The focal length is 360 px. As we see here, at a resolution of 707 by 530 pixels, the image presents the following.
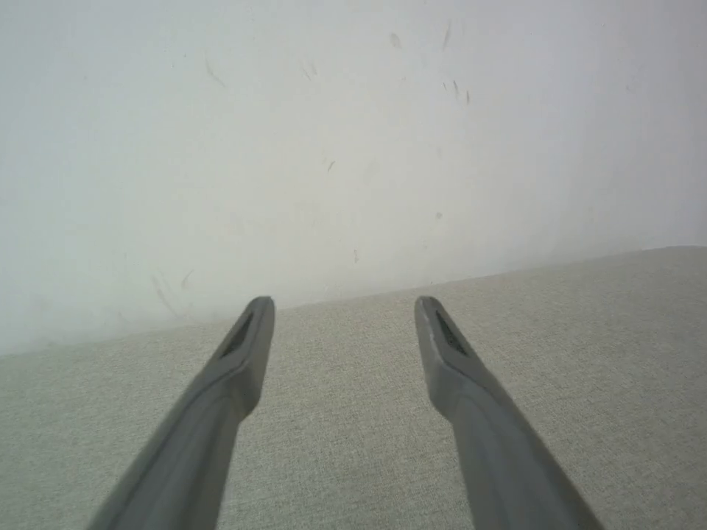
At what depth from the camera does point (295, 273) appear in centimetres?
50.5

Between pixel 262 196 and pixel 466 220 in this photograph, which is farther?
pixel 466 220

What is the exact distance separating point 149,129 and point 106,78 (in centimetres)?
5.9

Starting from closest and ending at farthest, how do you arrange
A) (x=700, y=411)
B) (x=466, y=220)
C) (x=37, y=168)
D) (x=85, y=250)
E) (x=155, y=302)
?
(x=700, y=411)
(x=37, y=168)
(x=85, y=250)
(x=155, y=302)
(x=466, y=220)

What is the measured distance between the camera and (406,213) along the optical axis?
0.505m

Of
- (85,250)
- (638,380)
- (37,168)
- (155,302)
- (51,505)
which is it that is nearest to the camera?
(51,505)

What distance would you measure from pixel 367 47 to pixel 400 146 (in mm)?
119

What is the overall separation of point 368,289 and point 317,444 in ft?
1.087

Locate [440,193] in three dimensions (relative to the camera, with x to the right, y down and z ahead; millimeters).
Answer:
(121, -99, 504)

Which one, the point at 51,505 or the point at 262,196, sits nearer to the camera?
the point at 51,505

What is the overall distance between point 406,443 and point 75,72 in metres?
0.448

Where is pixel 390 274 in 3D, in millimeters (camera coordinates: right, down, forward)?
(55, 14, 544)

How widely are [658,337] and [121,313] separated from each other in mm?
590

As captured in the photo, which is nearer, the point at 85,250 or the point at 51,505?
the point at 51,505

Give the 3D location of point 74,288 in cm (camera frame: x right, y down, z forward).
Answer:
(-34.4, 2.9, 44.2)

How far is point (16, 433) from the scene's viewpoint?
9.90 inches

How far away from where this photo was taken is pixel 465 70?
433mm

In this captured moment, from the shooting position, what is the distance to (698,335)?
1.012ft

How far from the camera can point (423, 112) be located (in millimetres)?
446

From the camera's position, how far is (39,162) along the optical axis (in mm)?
373

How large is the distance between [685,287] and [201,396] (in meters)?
0.516

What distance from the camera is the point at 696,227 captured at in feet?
2.192

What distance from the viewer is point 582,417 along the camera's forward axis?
23.5cm
